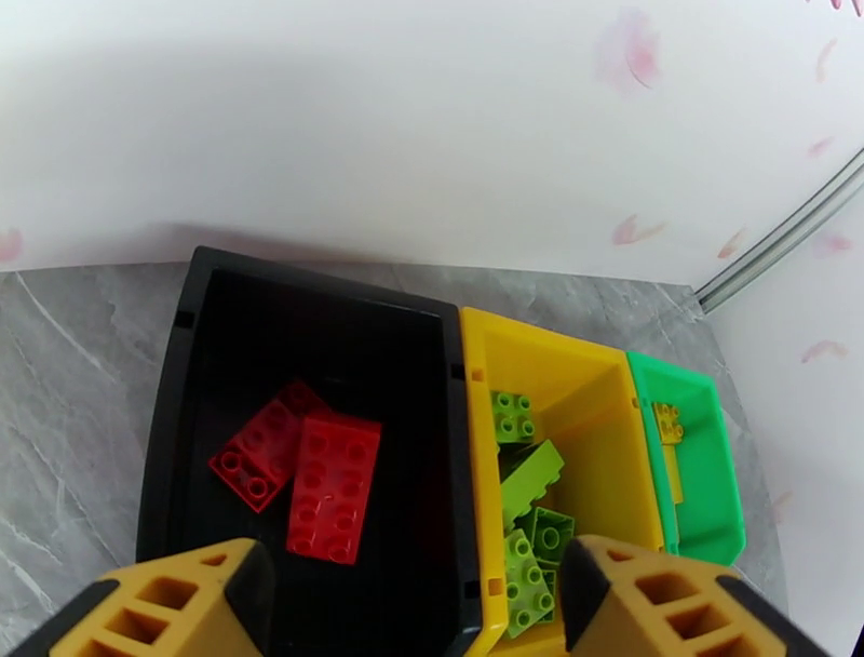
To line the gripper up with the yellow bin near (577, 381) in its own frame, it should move 95 mm right and 62 mm down.
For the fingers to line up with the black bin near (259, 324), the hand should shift 74 mm left.
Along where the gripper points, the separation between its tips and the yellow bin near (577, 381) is 166 mm.
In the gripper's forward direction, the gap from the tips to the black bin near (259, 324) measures 120 mm.
